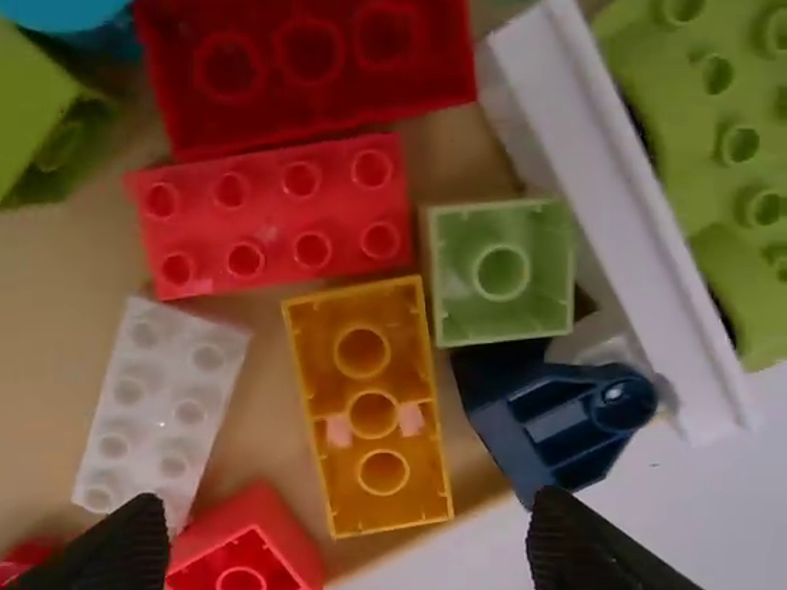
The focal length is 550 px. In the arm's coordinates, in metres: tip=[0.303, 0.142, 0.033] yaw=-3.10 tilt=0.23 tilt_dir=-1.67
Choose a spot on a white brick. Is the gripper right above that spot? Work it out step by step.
White brick: at (158, 408)
Going straight down, the gripper lands at: (343, 425)
Error right in the picture ≈ -0.048 m
Error up in the picture ≈ 0.001 m
Picture right, in the arm's axes = (cos(yaw), sin(yaw)) = (cos(-3.10), sin(-3.10)) = (-0.999, -0.042)
Picture up, in the arm's axes = (-sin(yaw), cos(yaw)) = (0.042, -0.999)
Move = error right × picture right + error up × picture up = -0.048 × (-0.999, -0.042) + 0.001 × (0.042, -0.999) = (0.048, 0.001) m
Target = tip + move = (0.303, 0.142) + (0.048, 0.001) = (0.351, 0.143) m
Distance to move = √(0.048² + 0.001²) = 0.048 m
Lined up (within 0.02 m)? 0.048 ≥ 0.02, so no
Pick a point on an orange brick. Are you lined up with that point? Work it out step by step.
Orange brick: at (373, 414)
Going straight down, the gripper lands at: (343, 425)
Error right in the picture ≈ 0.008 m
Error up in the picture ≈ 0.003 m
Picture right, in the arm's axes = (cos(yaw), sin(yaw)) = (cos(-3.10), sin(-3.10)) = (-0.999, -0.042)
Picture up, in the arm's axes = (-sin(yaw), cos(yaw)) = (0.042, -0.999)
Move = error right × picture right + error up × picture up = 0.008 × (-0.999, -0.042) + 0.003 × (0.042, -0.999) = (-0.008, -0.003) m
Target = tip + move = (0.303, 0.142) + (-0.008, -0.003) = (0.295, 0.139) m
Distance to move = √((-0.008)² + (-0.003)²) = 0.009 m
Lined up (within 0.02 m)? 0.009 < 0.02, so yes
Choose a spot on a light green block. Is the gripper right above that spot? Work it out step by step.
Light green block: at (500, 274)
Going straight down, the gripper lands at: (343, 425)
Error right in the picture ≈ 0.037 m
Error up in the picture ≈ 0.037 m
Picture right, in the arm's axes = (cos(yaw), sin(yaw)) = (cos(-3.10), sin(-3.10)) = (-0.999, -0.042)
Picture up, in the arm's axes = (-sin(yaw), cos(yaw)) = (0.042, -0.999)
Move = error right × picture right + error up × picture up = 0.037 × (-0.999, -0.042) + 0.037 × (0.042, -0.999) = (-0.035, -0.039) m
Target = tip + move = (0.303, 0.142) + (-0.035, -0.039) = (0.268, 0.103) m
Distance to move = √((-0.035)² + (-0.039)²) = 0.052 m
Lined up (within 0.02 m)? 0.052 ≥ 0.02, so no
